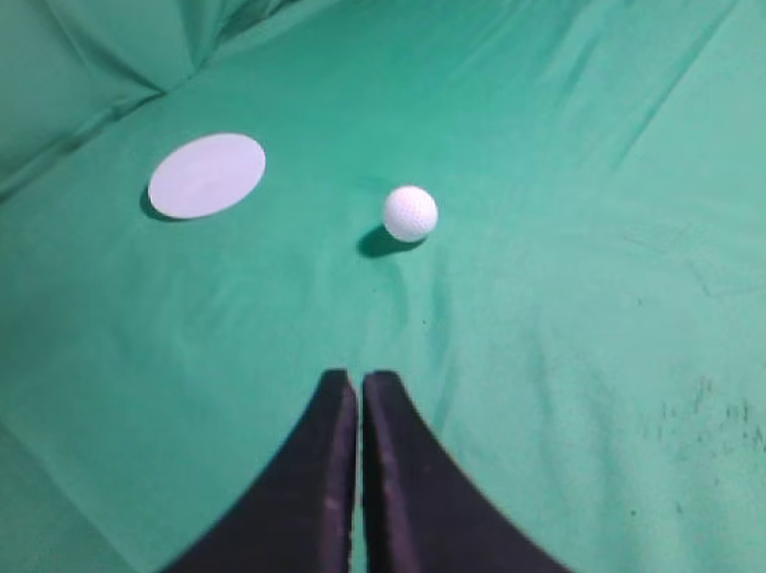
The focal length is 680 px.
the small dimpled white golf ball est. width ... 0.039 meters
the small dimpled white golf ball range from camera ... 0.497 meters
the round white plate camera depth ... 0.693 meters
